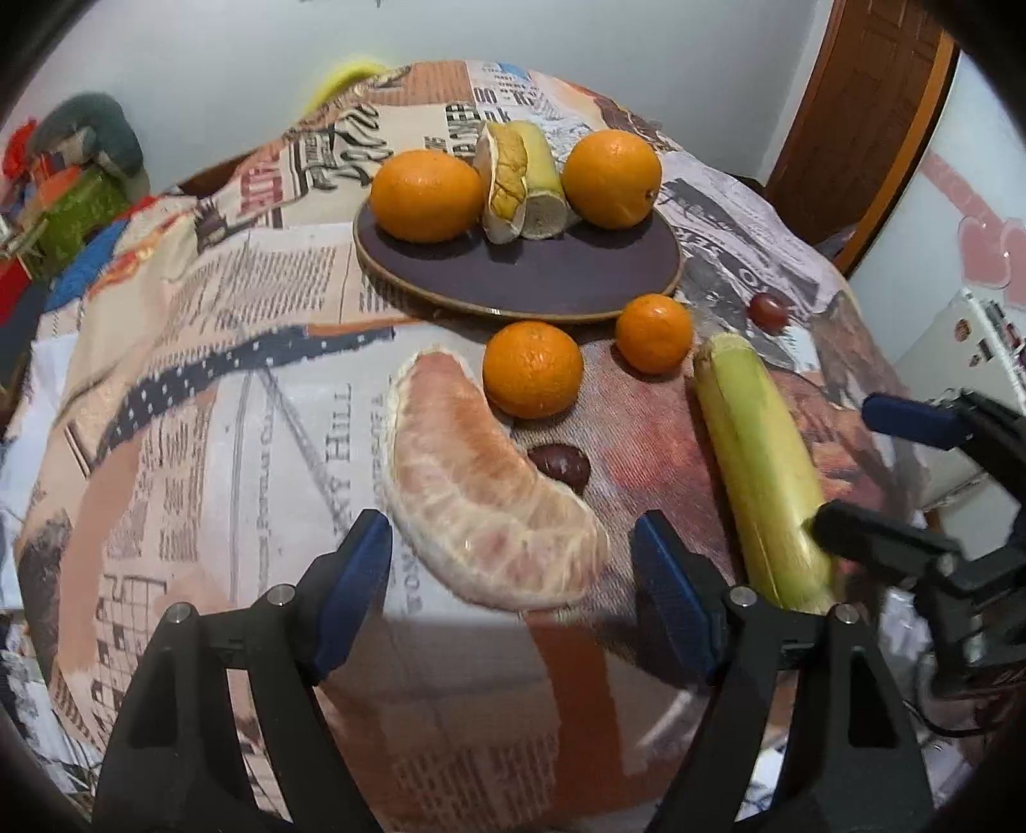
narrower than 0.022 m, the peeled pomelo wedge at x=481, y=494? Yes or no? No
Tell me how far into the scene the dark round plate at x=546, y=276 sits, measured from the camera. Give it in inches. 7.9 in
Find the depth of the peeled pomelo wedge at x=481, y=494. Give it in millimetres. 108 mm
